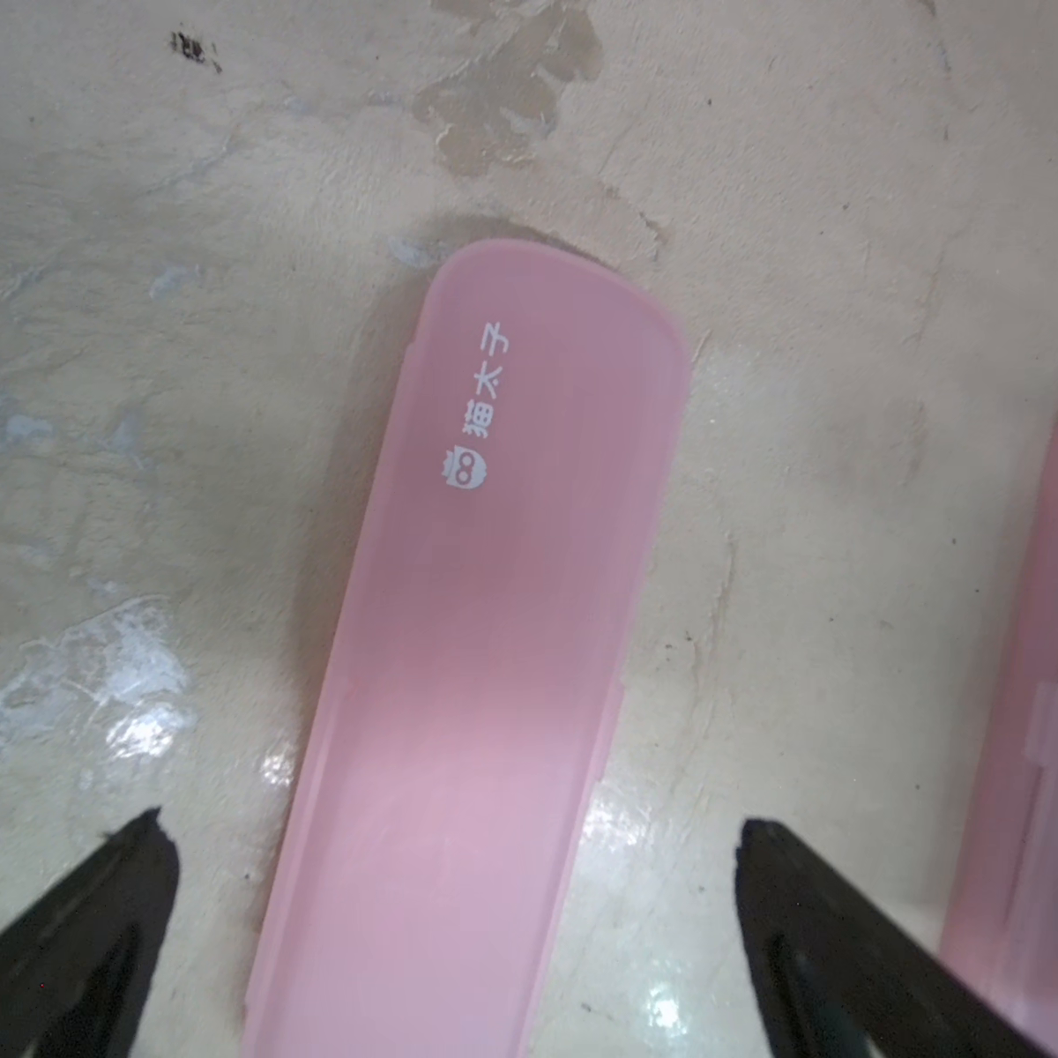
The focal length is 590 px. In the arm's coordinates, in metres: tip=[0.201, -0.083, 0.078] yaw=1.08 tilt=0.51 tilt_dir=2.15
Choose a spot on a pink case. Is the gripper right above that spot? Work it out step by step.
Pink case: pixel (467, 703)
Where the gripper would land: (415, 734)
Error right in the image: about 0.012 m
Error up in the image: about 0.007 m
Image right, in the arm's axes = (cos(yaw), sin(yaw)) = (cos(1.08), sin(1.08)) = (0.471, 0.882)
Image up, in the arm's axes = (-sin(yaw), cos(yaw)) = (-0.882, 0.471)
Move = error right * image right + error up * image up = 0.012 * (0.471, 0.882) + 0.007 * (-0.882, 0.471) = (-0.001, 0.014) m
Goal = tip + move = (0.201, -0.083) + (-0.001, 0.014) = (0.200, -0.069) m
Distance to move = sqrt((-0.001)^2 + 0.014^2) = 0.014 m
Lined up (within 0.02 m)? 0.014 < 0.02, so yes
